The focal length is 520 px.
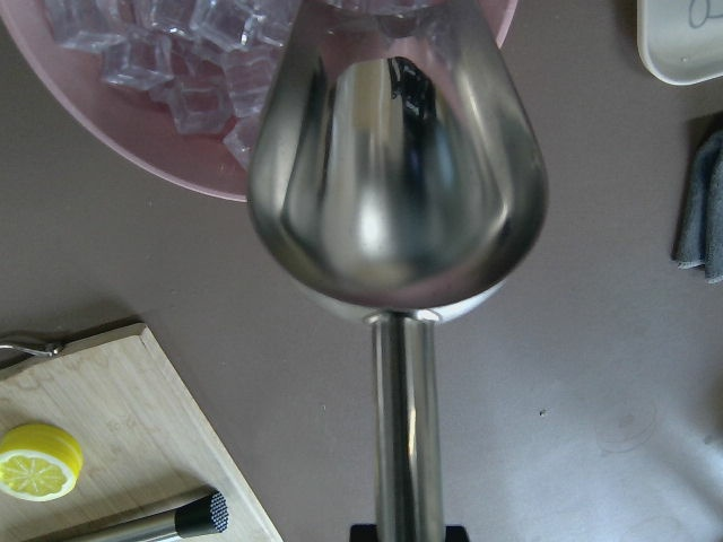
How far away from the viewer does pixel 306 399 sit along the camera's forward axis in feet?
1.398

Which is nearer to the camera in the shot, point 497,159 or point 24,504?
point 497,159

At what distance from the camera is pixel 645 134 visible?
344 mm

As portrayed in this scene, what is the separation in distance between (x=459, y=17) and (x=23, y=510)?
1.658 feet

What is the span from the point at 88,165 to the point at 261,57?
145 mm

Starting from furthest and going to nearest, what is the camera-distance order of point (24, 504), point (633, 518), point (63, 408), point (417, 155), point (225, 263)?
point (633, 518)
point (24, 504)
point (63, 408)
point (225, 263)
point (417, 155)

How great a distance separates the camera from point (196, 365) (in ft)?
1.300

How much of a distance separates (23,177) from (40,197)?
0.046 feet

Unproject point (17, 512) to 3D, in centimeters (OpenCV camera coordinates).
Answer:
(-28.8, 20.3, 43.2)

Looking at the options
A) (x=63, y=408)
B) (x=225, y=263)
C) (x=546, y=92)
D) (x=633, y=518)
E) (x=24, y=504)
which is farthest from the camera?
(x=633, y=518)

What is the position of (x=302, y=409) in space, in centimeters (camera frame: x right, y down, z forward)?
(-5.0, 11.6, 43.1)

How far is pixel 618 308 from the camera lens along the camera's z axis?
1.361ft

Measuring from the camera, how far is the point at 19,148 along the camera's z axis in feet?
0.999

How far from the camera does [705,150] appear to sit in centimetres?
34.5

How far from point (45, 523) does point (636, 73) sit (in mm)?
568

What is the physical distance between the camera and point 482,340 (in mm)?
416

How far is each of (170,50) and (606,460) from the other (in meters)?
0.511

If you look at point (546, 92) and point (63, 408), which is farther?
point (63, 408)

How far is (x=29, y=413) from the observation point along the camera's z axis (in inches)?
15.05

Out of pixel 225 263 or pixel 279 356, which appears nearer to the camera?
pixel 225 263

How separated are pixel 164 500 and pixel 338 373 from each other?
19.0 centimetres

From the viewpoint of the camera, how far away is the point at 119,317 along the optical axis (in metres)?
0.369

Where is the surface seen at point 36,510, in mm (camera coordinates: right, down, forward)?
(-273, 202, 435)
